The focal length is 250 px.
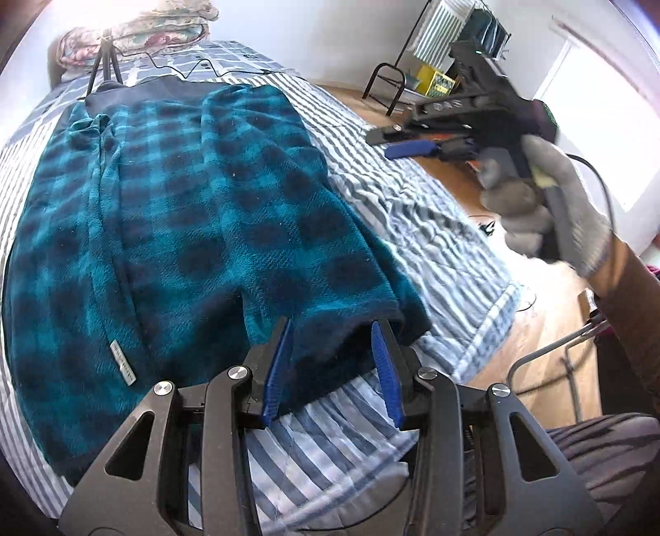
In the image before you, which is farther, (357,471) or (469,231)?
(469,231)

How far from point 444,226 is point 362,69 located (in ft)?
7.148

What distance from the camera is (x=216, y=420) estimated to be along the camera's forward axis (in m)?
0.058

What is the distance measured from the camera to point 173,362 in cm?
14.4

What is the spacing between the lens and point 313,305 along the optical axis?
0.679 feet

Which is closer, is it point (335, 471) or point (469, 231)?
point (335, 471)

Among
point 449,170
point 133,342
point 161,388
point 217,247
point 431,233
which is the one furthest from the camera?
point 449,170

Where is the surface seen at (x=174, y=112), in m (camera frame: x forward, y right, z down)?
(0.335, -0.278, -0.270)

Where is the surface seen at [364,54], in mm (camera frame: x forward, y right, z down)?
(1634, 307, -1799)

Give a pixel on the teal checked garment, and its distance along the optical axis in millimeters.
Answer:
[173,215], 221 millimeters

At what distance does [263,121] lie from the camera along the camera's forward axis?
34.7cm

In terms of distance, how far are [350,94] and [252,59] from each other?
128.8cm

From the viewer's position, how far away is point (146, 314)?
0.505 feet

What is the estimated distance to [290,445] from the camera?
0.498ft

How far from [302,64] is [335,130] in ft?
5.448

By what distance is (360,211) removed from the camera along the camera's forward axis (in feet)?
1.053

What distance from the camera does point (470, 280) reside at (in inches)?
12.60

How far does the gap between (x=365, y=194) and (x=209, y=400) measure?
1.050ft
